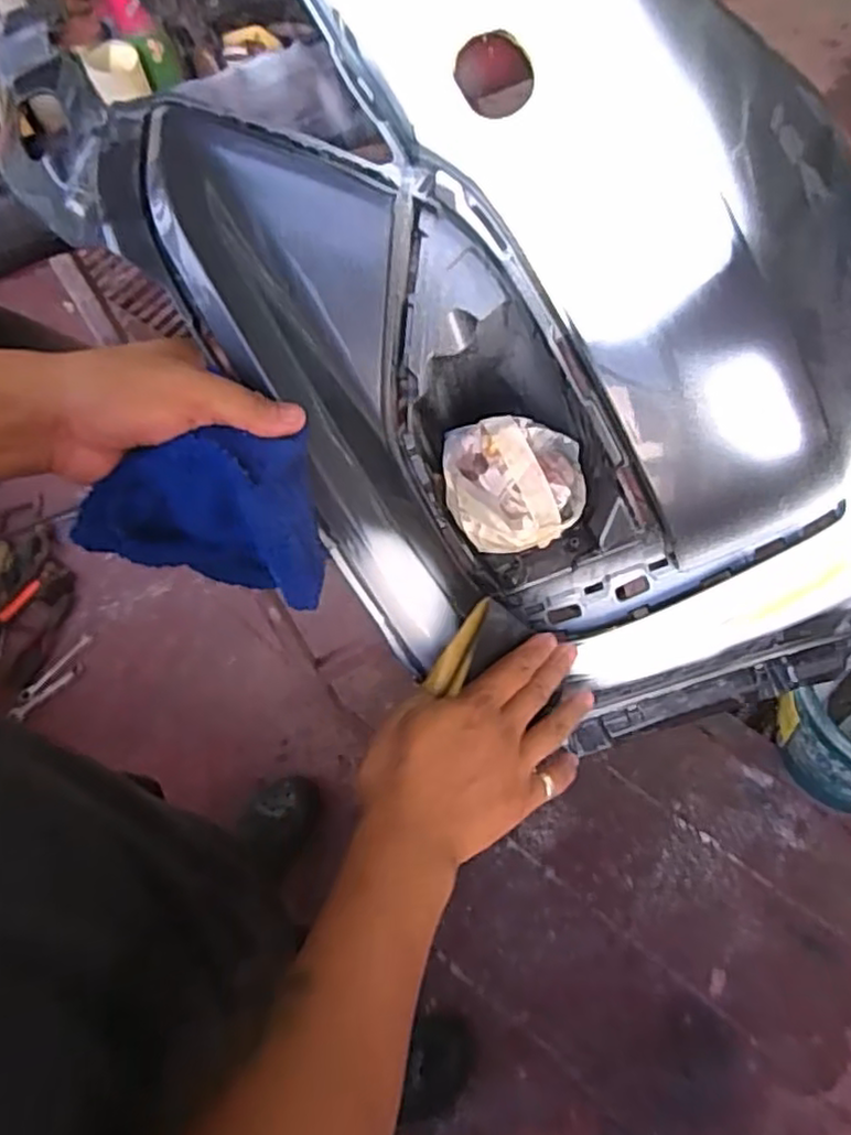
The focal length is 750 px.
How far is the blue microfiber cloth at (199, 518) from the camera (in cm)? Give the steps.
Edges: (70, 534), (320, 535)
Actual size ~ 14.7 cm
Size in the image = sqrt((320 - 70)**2 + (535 - 534)**2) = 250 px
Depth = focal length * actual size / size in the image = 750 * 14.7 / 250 = 44.1 cm
